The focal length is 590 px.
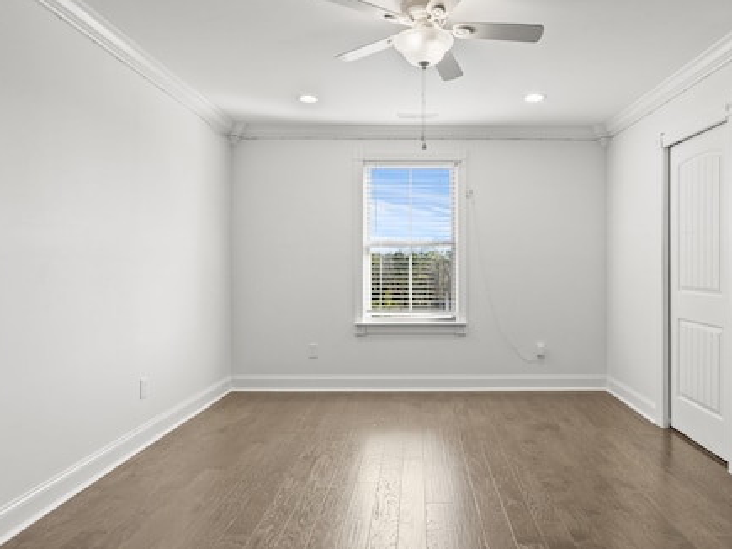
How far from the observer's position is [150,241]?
4001mm

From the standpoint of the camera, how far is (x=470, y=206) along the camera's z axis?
5487mm

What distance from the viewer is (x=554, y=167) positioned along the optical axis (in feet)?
17.7

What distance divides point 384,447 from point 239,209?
279 cm

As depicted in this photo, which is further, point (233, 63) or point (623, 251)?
point (623, 251)

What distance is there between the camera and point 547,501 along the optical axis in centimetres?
288

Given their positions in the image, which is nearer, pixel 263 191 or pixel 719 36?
pixel 719 36

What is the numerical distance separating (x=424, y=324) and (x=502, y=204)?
4.36ft

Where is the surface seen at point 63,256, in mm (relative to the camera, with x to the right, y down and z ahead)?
(-1466, -89, 3022)

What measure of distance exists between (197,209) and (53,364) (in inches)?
83.0

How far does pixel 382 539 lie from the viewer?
8.25 ft

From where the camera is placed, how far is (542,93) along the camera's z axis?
4322 mm

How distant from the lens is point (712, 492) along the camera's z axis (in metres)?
2.94

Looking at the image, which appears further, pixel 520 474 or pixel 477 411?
pixel 477 411

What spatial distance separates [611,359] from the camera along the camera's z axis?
5280 millimetres

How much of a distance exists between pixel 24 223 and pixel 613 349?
181 inches

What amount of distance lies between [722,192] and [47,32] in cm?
371

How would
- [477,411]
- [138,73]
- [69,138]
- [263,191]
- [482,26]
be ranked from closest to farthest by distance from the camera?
[482,26]
[69,138]
[138,73]
[477,411]
[263,191]

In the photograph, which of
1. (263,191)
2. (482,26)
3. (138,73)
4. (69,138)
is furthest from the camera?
(263,191)

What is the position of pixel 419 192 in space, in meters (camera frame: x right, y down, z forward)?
(0.52, -0.78, 5.60)

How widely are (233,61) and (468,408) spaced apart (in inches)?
122

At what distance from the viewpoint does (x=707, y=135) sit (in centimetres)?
357

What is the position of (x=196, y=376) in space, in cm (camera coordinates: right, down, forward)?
(-133, 80, 485)
